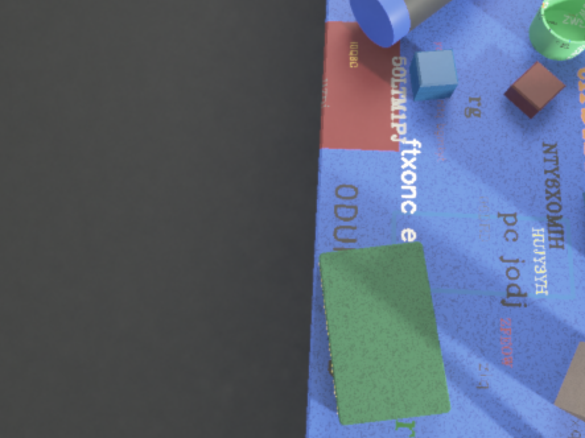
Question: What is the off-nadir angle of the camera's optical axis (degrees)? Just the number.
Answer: 11

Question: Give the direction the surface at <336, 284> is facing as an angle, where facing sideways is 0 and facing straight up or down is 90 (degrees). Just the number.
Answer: 90

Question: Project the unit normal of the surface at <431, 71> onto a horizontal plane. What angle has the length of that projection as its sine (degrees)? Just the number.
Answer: 0

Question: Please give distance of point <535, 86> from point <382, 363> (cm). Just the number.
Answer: 22

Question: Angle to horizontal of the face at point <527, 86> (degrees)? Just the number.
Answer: 1

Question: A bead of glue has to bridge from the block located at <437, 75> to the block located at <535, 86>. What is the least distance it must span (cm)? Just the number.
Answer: 4

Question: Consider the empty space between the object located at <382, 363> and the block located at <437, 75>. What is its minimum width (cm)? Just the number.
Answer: 11

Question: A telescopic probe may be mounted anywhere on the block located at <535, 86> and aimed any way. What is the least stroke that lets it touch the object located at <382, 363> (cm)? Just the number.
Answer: 13

